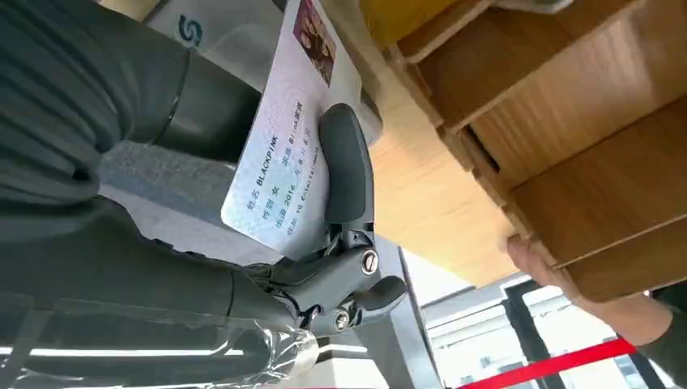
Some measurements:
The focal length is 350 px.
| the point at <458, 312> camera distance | 293.7cm |
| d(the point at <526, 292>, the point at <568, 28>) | 321.8cm |
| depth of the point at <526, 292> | 287.2cm |
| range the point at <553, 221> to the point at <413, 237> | 20.7cm |
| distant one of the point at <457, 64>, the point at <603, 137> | the point at <603, 137> |
